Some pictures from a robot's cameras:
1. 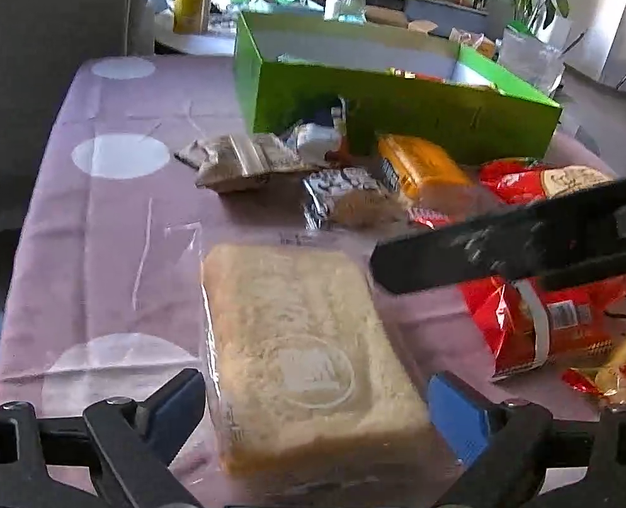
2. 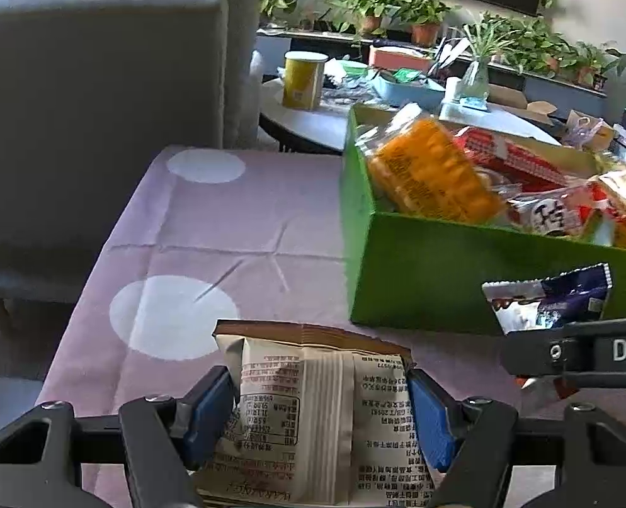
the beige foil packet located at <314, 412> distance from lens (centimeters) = 12.6
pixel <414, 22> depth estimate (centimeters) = 219.9
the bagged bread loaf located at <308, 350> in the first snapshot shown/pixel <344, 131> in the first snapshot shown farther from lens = pixel <344, 131> in the first snapshot shown
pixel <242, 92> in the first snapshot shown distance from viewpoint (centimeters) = 37.5
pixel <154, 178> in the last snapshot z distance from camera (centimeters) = 37.2
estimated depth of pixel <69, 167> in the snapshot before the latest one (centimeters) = 27.9
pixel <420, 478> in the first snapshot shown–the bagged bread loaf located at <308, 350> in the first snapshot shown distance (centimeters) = 6.3
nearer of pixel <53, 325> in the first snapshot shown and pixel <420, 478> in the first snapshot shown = pixel <420, 478> in the first snapshot shown
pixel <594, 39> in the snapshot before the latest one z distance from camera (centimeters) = 345.9
